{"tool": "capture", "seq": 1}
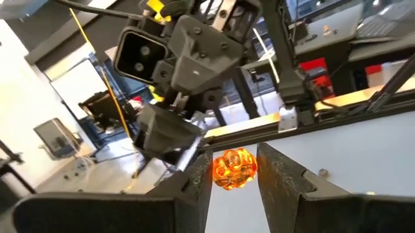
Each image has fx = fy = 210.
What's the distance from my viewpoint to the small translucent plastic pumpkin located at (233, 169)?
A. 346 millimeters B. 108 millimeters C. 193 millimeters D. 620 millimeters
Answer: B
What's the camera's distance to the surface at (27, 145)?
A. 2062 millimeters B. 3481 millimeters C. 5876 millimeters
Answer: B
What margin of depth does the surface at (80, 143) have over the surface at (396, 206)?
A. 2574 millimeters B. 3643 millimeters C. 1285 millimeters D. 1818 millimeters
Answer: B
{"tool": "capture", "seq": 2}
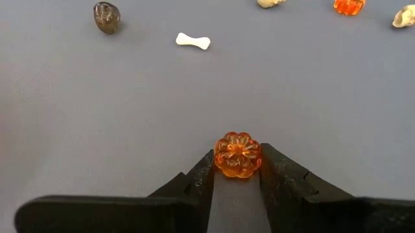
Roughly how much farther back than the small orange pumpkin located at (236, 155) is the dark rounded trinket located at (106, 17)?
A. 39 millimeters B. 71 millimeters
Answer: A
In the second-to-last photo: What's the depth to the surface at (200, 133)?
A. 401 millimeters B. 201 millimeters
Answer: B
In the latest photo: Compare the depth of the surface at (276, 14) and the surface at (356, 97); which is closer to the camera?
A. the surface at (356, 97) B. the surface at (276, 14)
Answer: A
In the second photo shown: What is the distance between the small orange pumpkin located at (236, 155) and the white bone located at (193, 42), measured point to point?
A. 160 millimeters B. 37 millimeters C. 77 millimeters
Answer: C
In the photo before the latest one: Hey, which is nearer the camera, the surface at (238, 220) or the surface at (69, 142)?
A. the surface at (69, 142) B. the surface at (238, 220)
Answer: B
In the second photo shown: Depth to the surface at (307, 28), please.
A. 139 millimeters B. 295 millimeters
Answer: A
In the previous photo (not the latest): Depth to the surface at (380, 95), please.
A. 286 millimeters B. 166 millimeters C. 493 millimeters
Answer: C
